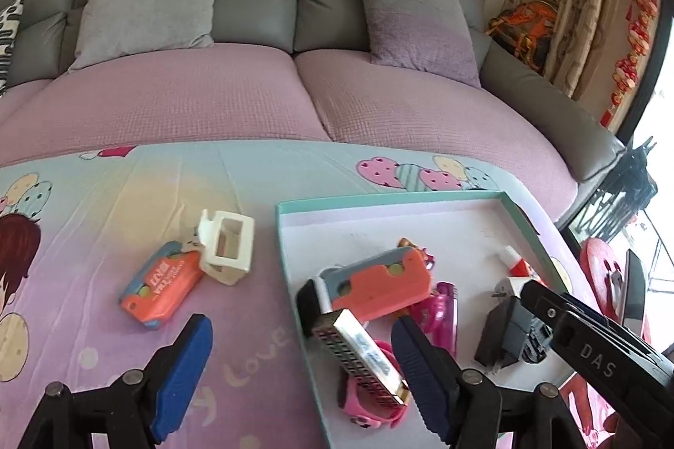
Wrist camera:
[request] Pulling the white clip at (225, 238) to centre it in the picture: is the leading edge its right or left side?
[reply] right
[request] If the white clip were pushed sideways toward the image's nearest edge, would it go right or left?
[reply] left
